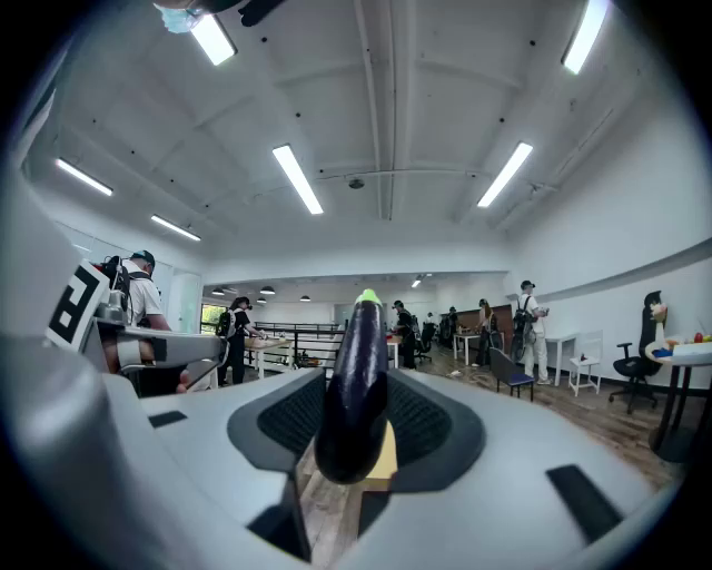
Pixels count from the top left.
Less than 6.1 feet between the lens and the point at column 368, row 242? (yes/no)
no
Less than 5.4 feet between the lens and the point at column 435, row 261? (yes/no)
no
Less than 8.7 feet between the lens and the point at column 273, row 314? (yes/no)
no
